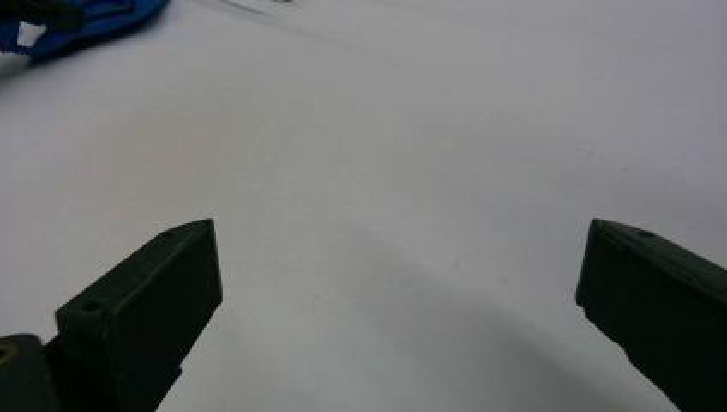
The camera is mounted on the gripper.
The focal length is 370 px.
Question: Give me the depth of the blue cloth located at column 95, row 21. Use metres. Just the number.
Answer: 0.353

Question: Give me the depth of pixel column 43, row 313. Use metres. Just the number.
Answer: 0.177

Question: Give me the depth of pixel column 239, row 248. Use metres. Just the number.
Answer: 0.176

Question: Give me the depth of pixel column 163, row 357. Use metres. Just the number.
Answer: 0.069

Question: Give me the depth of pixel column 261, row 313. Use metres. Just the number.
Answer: 0.152

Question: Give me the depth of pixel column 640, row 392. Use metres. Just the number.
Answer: 0.109

